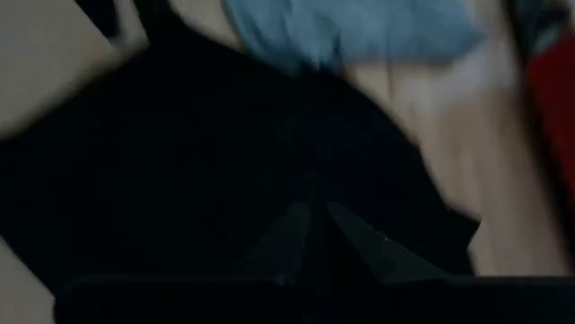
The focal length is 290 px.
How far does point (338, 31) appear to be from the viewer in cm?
32.1

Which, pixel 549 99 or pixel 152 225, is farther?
pixel 549 99

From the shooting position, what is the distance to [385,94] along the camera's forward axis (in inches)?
14.53

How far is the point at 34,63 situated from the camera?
0.879 feet

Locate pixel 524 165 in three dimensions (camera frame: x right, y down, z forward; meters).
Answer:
(0.329, 0.002, 0.401)

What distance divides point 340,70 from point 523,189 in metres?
0.296

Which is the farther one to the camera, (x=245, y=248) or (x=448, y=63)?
(x=448, y=63)

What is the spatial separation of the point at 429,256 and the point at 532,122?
281 millimetres

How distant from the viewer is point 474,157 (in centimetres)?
38.2

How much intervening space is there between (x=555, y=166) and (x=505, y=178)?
99 millimetres

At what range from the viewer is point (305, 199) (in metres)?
0.301

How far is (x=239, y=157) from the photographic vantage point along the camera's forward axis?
0.294 m

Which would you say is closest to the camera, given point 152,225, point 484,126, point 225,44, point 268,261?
point 268,261

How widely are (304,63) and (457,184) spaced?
0.794 feet

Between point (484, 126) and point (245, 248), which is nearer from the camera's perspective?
point (245, 248)

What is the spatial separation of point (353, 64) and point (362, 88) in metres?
0.032

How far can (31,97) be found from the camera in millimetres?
260

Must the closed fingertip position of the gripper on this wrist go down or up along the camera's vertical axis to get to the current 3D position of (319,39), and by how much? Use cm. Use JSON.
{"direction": "up", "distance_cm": 15.2}

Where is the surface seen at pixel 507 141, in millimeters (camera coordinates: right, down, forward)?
(307, -30, 405)

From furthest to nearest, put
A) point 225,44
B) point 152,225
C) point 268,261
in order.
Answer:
point 225,44, point 152,225, point 268,261

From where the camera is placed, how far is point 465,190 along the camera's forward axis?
0.365 metres

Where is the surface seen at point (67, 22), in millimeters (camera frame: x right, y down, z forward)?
(-217, -138, 285)

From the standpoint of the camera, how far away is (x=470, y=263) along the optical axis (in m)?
0.336

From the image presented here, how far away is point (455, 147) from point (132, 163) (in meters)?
0.377

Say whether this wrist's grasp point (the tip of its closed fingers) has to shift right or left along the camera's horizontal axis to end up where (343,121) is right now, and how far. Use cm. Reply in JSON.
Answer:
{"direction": "right", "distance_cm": 5.4}

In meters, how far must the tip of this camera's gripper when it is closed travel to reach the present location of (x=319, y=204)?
0.197

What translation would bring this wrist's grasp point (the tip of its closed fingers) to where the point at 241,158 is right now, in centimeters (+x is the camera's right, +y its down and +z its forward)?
(-5.8, -2.3, 18.5)
